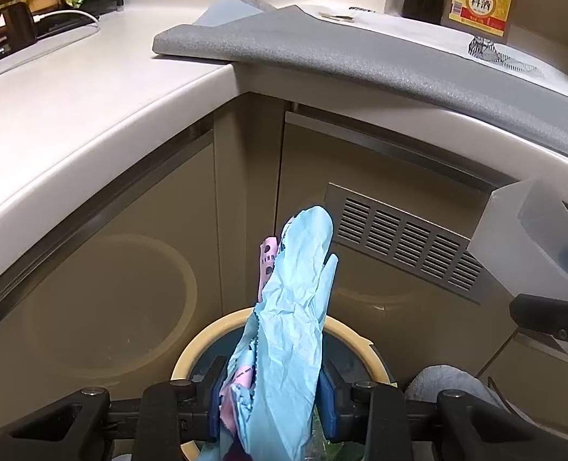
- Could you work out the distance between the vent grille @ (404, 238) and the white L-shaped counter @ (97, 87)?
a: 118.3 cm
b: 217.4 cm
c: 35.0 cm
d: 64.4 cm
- c
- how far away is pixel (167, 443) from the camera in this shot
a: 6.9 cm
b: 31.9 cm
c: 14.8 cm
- a
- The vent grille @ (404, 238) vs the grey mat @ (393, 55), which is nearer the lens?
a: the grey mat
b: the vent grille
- a
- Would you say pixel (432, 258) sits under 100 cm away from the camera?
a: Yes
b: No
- a
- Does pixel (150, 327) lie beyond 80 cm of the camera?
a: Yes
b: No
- b
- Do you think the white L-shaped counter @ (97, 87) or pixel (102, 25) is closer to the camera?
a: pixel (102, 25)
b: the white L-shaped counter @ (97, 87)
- b
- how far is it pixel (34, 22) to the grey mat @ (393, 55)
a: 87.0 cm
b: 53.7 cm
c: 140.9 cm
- b
